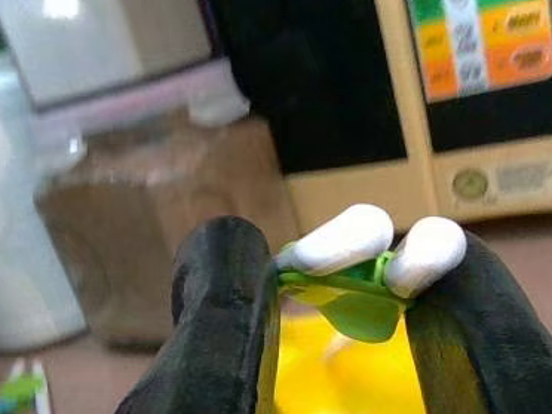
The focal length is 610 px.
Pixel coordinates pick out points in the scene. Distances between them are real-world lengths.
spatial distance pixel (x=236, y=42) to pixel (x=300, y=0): 4.8 centimetres
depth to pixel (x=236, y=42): 36.3 centimetres
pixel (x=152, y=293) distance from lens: 32.0 centimetres
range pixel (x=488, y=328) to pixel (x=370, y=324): 3.2 centimetres
